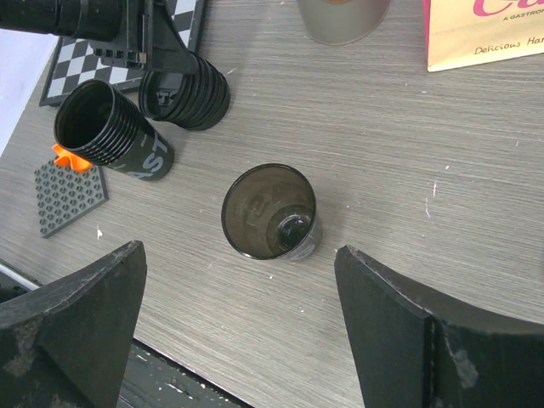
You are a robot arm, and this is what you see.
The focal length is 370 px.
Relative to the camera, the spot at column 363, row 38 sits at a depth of 45.7 centimeters.
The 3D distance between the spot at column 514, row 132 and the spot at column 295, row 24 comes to 29.8 centimeters.
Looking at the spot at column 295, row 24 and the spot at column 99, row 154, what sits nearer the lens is the spot at column 99, row 154.
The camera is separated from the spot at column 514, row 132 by 36.6 centimeters.
